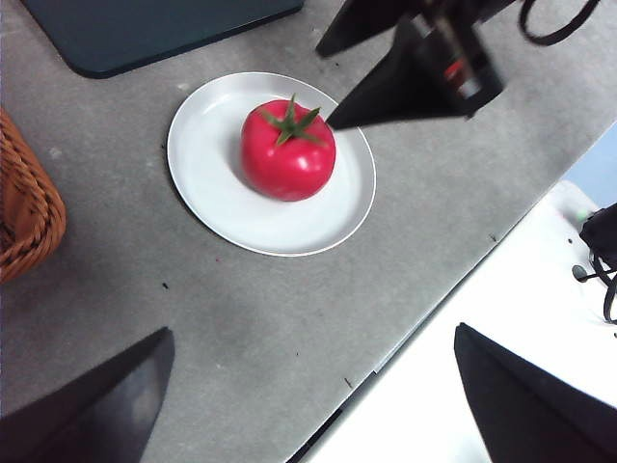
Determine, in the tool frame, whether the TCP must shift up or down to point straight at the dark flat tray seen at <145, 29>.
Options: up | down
up
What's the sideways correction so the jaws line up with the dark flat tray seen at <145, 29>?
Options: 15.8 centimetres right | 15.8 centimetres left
15.8 centimetres left
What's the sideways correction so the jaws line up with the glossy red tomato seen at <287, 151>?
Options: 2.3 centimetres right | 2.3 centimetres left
2.3 centimetres left
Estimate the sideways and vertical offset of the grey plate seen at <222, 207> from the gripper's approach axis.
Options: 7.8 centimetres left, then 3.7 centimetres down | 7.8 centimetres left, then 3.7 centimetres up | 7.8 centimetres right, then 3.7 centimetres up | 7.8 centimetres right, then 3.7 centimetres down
7.8 centimetres left, then 3.7 centimetres down
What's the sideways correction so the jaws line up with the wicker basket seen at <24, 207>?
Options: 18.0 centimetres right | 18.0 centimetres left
18.0 centimetres left
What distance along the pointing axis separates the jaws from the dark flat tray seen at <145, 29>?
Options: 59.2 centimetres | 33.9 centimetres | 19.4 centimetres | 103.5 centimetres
33.9 centimetres
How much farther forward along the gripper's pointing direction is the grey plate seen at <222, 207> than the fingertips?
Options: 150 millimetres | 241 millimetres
241 millimetres
